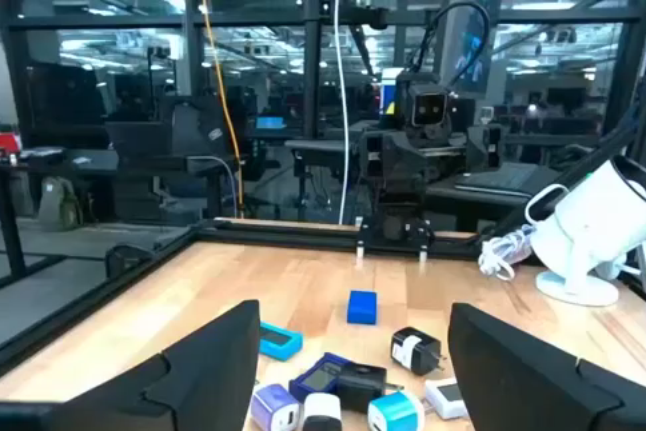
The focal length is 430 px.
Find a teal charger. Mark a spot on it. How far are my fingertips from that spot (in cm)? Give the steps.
Where the fingertips would meet: at (352, 320), depth ≈ 11.0 cm
Teal charger: at (395, 411), depth ≈ 33.4 cm
Ahead = object depth − fingertip depth = 33.4 − 11.0 = 22.4 cm
Right of the fingertips ≈ 5.4 cm
Down from the fingertips ≈ 11.0 cm
Distance = √(ahead² + right² + down²) = √(22.4² + 5.4² + 11.0²) = 25.5 cm
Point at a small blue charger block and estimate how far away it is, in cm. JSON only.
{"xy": [363, 299], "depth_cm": 54.6}
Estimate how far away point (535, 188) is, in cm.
93.7
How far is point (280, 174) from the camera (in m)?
3.608
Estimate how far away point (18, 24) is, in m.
3.405
